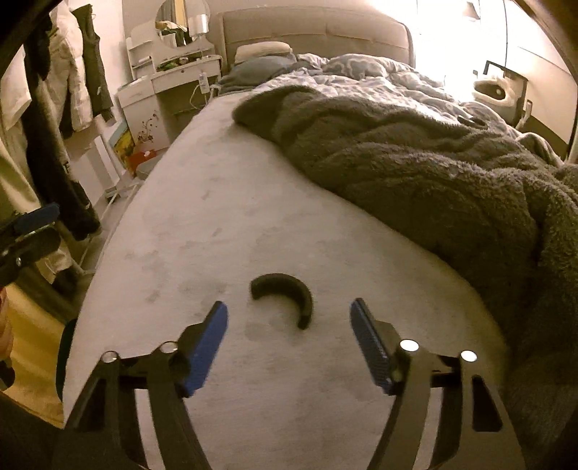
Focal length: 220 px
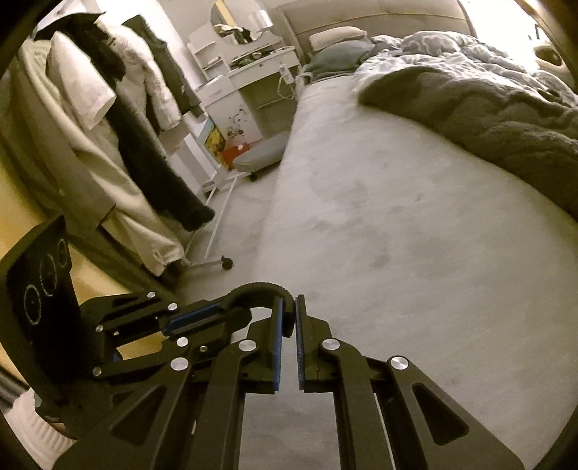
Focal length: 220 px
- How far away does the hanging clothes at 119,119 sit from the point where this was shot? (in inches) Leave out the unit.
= 16.0
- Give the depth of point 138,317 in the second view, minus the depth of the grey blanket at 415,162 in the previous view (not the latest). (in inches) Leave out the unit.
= -2.1
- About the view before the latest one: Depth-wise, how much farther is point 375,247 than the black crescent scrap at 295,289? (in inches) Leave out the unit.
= 1.2
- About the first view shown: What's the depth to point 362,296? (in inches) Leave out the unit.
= 6.4
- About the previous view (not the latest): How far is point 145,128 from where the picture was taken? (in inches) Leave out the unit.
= 48.0
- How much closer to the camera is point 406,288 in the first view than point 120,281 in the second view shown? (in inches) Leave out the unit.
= 17.9
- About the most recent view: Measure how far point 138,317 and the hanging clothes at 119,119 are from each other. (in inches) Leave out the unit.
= 24.0
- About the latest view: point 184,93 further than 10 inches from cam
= Yes
